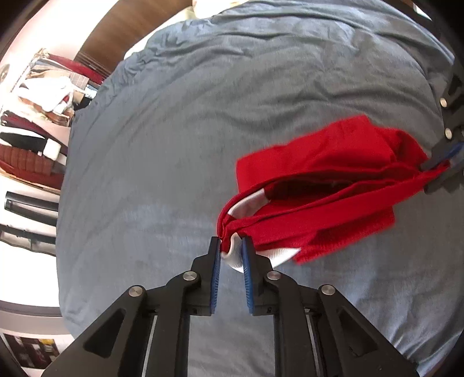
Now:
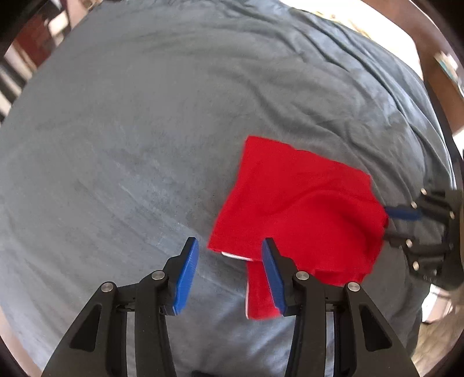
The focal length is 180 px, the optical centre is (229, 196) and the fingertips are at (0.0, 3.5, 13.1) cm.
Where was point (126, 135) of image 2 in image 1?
[155, 212]
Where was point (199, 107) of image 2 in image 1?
[192, 160]
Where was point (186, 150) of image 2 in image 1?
[200, 200]
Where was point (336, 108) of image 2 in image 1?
[299, 76]
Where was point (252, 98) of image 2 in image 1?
[226, 124]
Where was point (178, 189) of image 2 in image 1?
[207, 233]
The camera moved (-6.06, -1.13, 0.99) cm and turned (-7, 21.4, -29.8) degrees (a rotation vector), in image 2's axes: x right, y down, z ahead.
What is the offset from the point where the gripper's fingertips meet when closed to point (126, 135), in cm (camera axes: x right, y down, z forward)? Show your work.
In image 1: (155, 212)
Lens distortion: too large to triangulate
Depth ~ 20.0 cm
Right of the camera ~ -13.6 cm
Down from the camera ~ -8.1 cm
From the fingertips = (right, down, depth) - fingertips = (-13.6, -8.1, 20.0) - (0.0, 3.5, 13.1) = (-13.6, -11.6, 6.9) cm
Would the fingertips close on that exact spot? no
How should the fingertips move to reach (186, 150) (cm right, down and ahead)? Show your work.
In image 1: (200, 200)
Lens distortion: small
Without the rotation = (200, 200) rotated by (7, -21.4, 29.8) degrees = (134, 141)
Shift in x = 134 - 186 = -52 px
Pixels from centre = 134 - 229 = -95 px
Depth = (focal length * move right - pixels from centre * move ahead) / shift = (180 * (-6.06) - (-95) * 0.99) / (-52) = (-1090.8 - (-94.05)) / (-52) = -996.75 / (-52) = 19.2 cm
Right of the camera ~ -4.8 cm
Down from the camera ~ -5.1 cm
From the fingertips = (right, down, depth) - fingertips = (-4.8, -5.1, 19.2) - (0.0, 3.5, 13.1) = (-4.8, -8.6, 6.1) cm
Would the fingertips close on that exact spot? no
